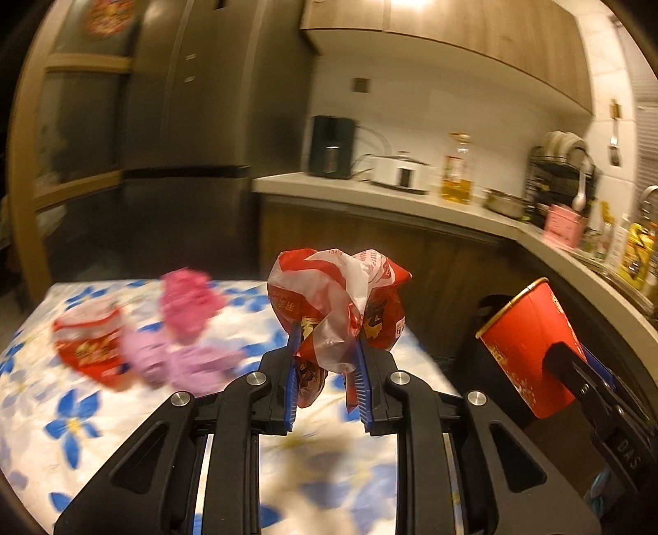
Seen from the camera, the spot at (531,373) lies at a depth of 4 inches.
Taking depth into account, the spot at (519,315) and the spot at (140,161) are 49 inches apart.
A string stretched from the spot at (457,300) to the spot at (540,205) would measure 30 inches.
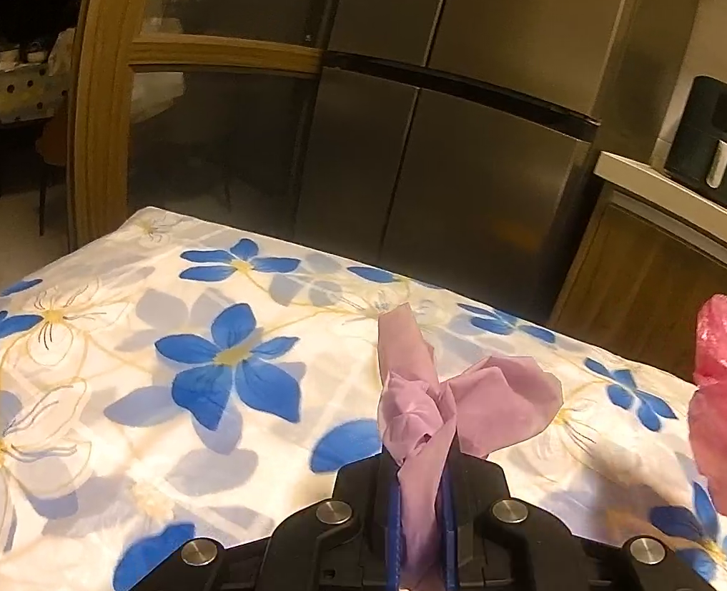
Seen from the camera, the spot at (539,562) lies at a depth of 2 inches.
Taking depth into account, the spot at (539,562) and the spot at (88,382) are 9 inches apart.
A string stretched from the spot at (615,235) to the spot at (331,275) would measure 25 inches.
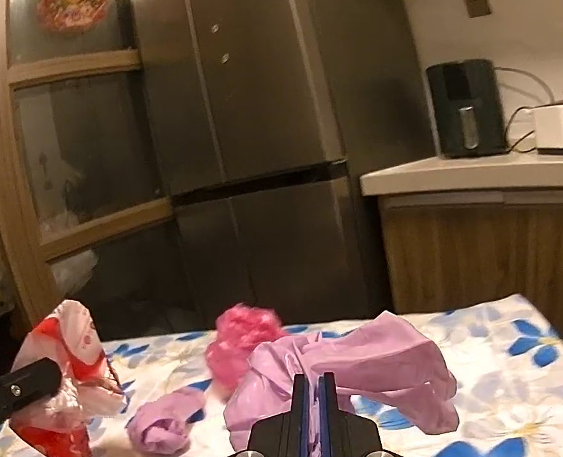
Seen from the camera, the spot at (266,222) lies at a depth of 41 inches.
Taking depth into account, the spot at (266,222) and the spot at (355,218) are 10 inches apart.
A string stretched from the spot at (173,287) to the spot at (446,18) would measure 57 inches.
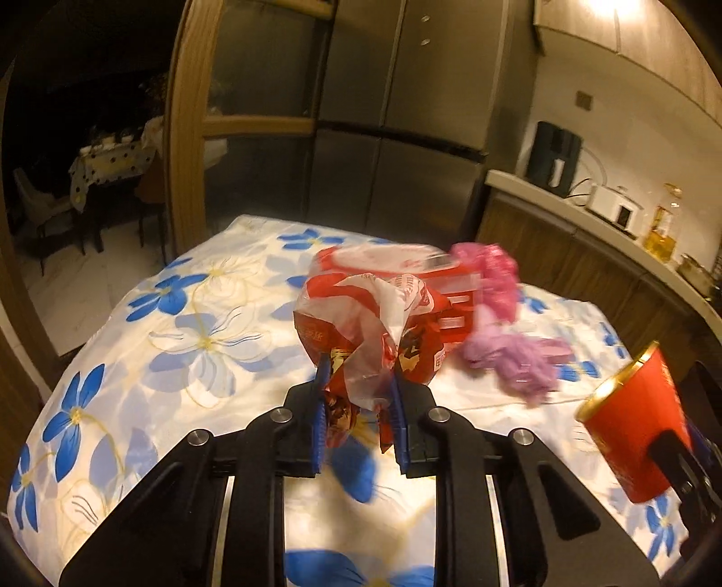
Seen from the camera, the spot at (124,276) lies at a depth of 49 inches.
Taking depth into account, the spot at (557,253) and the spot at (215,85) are 51 inches apart.
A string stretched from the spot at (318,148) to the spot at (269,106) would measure 11 inches.
